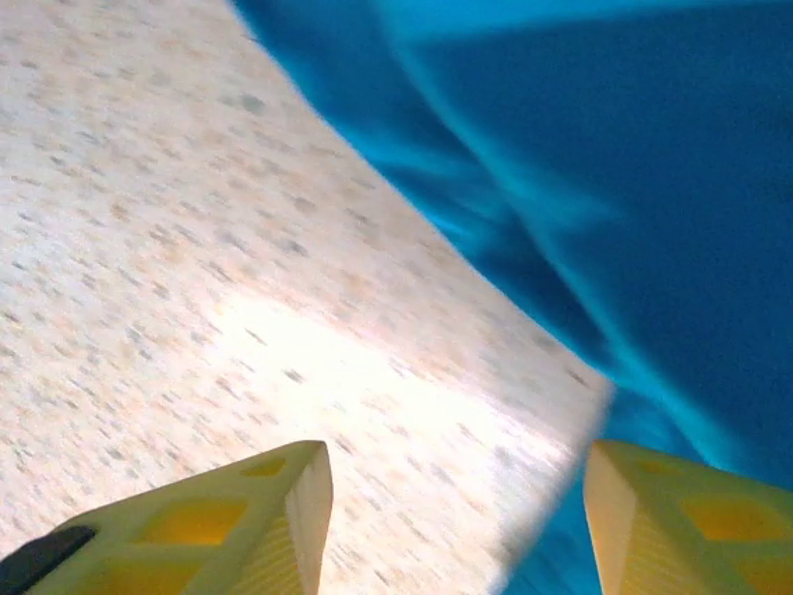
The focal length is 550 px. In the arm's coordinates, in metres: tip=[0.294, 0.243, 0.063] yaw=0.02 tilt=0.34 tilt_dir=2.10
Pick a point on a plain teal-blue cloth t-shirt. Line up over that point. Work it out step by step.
Plain teal-blue cloth t-shirt: pixel (637, 119)
Spot straight below the gripper: (489, 367)
Gap right in the image ≈ 0.032 m
Gap up in the image ≈ 0.060 m
Image right, in the arm's axes = (cos(yaw), sin(yaw)) = (cos(0.02), sin(0.02)) = (1.000, 0.020)
Image up, in the arm's axes = (-sin(yaw), cos(yaw)) = (-0.020, 1.000)
Move = gap right · image right + gap up · image up = 0.032 · (1.000, 0.020) + 0.060 · (-0.020, 1.000) = (0.031, 0.061) m
New position = tip + move = (0.294, 0.243) + (0.031, 0.061) = (0.325, 0.304) m
Length of the move = √(0.031² + 0.061²) = 0.068 m
Lined up before moving (within 0.02 m)? 0.068 ≥ 0.02, so no
